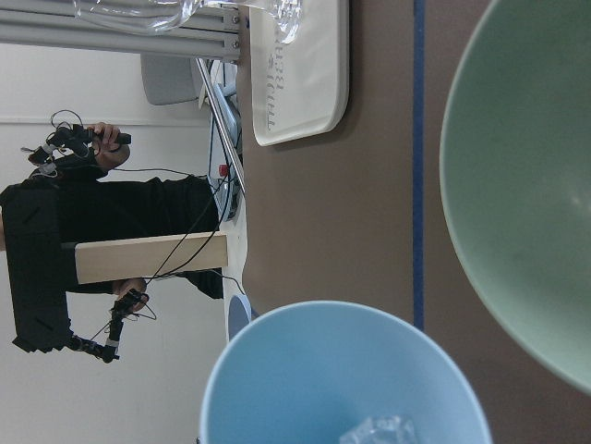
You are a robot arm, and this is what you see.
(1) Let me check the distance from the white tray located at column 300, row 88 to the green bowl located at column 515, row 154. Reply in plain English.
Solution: The distance is about 28.6cm.
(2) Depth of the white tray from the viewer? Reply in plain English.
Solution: It's roughly 42.2cm from the lens.
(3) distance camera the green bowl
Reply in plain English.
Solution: The depth is 16.9cm.
